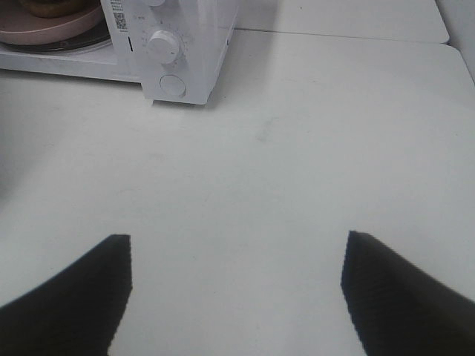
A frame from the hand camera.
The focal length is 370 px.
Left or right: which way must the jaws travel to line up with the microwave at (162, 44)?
left
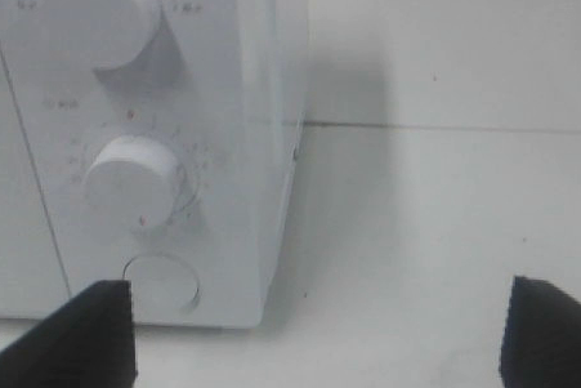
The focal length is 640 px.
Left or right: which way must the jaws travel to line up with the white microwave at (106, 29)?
left
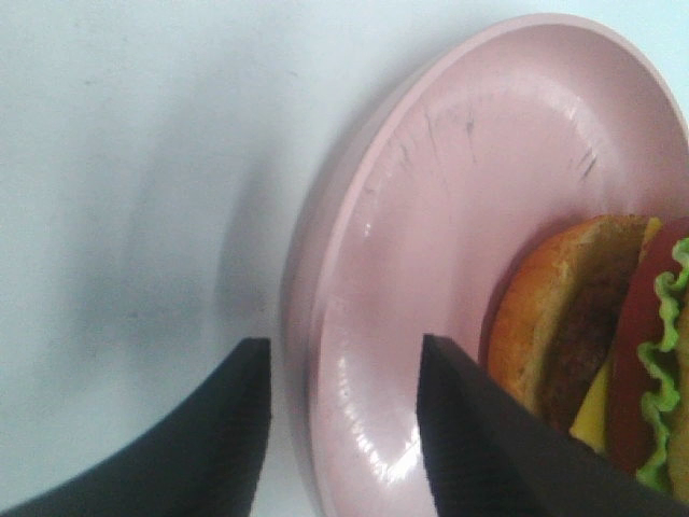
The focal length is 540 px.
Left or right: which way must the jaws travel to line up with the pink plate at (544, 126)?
right
